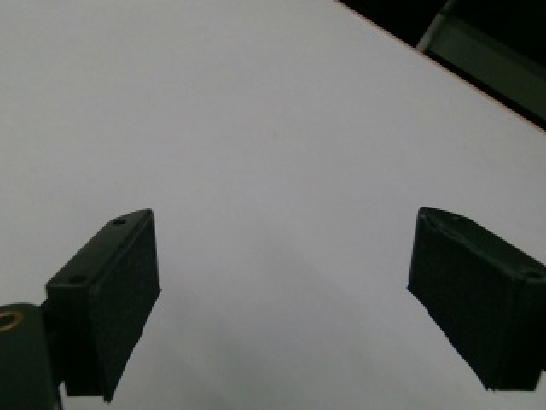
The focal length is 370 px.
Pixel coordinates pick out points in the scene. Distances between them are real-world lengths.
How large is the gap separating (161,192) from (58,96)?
9.1cm

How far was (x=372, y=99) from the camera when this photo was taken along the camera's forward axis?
327mm

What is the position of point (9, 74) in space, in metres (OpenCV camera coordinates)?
(-0.157, -0.078, 0.211)

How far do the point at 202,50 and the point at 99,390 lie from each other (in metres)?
0.27

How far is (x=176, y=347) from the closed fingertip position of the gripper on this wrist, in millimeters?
79

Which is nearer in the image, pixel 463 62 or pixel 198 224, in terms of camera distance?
pixel 198 224

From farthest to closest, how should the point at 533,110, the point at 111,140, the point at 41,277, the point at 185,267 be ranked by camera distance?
1. the point at 533,110
2. the point at 111,140
3. the point at 185,267
4. the point at 41,277

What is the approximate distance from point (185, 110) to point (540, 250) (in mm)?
269

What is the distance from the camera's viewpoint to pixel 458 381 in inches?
7.43

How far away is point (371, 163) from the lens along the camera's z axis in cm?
27.1

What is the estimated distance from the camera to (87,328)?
0.06 m

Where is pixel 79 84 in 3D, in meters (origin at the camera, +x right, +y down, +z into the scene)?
(-0.121, -0.075, 0.224)

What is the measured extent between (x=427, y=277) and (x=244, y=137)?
17.3 cm

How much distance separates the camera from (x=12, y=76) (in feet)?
0.69

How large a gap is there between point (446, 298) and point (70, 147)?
19.0cm

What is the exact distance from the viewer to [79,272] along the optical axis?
66 mm

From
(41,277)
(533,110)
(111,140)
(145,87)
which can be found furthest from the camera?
(533,110)

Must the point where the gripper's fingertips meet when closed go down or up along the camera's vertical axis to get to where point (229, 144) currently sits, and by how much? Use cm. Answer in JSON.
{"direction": "up", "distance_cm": 4.5}

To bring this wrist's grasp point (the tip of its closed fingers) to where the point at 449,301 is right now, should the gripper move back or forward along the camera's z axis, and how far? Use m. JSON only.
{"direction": "back", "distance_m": 0.027}

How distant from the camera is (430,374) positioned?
18.6cm

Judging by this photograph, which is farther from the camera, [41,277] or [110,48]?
[110,48]

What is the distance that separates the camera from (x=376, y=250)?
0.22 m

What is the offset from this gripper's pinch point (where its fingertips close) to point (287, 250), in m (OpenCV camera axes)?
(0.005, 0.018, 0.088)

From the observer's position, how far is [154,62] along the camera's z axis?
26.1cm

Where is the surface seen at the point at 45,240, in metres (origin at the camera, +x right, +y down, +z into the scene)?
(-0.102, 0.016, 0.159)

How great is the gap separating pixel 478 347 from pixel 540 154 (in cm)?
36.7

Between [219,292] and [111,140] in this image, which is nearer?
[219,292]
